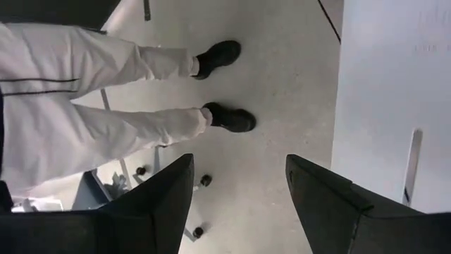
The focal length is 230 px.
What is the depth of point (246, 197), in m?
1.22
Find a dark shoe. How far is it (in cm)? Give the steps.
Location: (223, 53)
Edges: (200, 67), (240, 44)
Apparent span = √((240 - 200)² + (67 - 44)²) = 46 px
Physical span ≈ 22.2 cm
Depth = focal length · physical span / apparent span = 230 · 22.2 / 46 = 111.0 cm
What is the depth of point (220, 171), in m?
1.28
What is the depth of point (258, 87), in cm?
106.8
